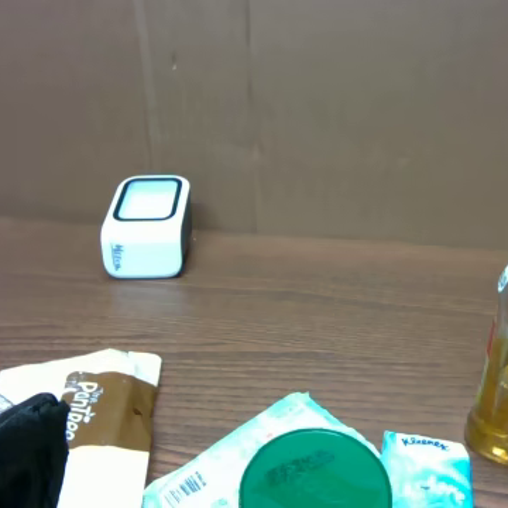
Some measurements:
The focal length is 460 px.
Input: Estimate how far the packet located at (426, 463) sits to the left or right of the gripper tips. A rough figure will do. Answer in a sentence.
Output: It's 70mm to the right.
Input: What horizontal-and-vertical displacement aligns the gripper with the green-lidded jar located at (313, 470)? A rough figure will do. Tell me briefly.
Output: About 2mm to the right and 90mm down.
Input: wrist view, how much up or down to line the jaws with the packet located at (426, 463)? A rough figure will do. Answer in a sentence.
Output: Offset is 155mm down.
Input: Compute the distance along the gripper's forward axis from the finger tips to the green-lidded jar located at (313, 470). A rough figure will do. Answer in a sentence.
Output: I'd say 63mm.
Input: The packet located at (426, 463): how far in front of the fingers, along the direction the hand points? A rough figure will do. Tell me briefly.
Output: Roughly 123mm ahead of the tips.
